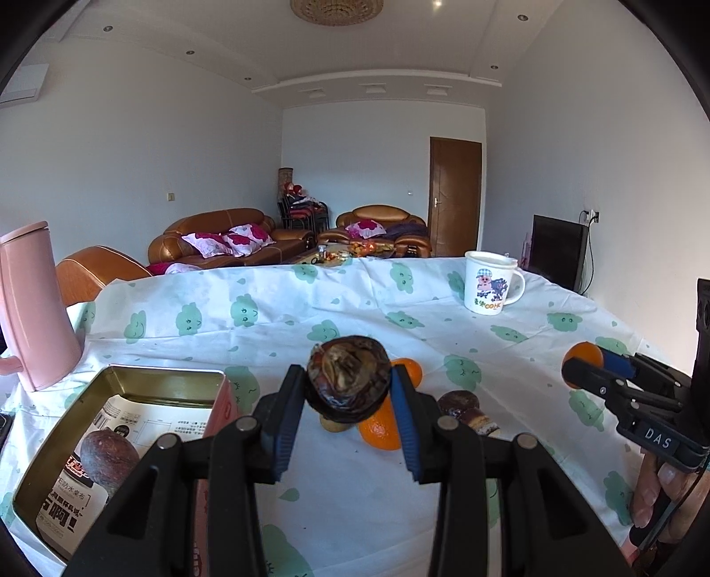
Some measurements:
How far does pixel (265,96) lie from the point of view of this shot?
about 10.9 ft
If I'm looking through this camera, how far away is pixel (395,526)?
about 0.4 ft
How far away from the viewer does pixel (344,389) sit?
about 0.3 ft
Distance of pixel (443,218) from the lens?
about 13.5 ft
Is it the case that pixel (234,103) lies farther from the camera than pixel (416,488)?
yep
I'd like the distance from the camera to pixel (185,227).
about 7.7 ft
